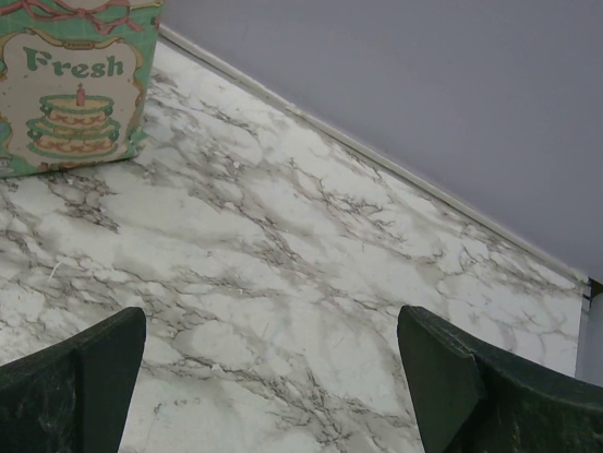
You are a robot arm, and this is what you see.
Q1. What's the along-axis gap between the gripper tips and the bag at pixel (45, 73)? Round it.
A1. Close to 12 inches.

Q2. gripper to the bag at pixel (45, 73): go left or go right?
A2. Going by the photo, left.

